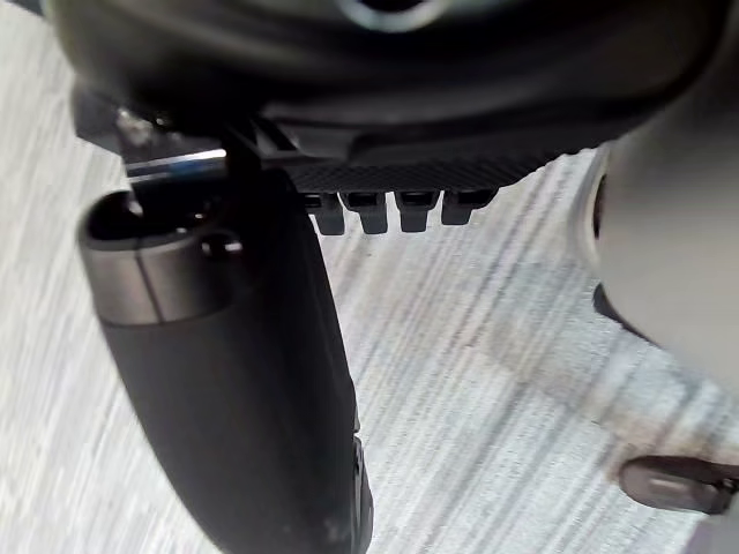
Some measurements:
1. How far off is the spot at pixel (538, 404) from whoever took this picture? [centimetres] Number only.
53
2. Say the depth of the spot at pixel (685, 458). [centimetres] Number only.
45
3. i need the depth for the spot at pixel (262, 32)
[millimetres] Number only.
41
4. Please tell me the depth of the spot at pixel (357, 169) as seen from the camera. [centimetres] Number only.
7
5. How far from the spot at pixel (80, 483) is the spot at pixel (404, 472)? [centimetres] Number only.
133
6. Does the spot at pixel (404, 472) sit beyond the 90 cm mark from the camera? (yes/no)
No
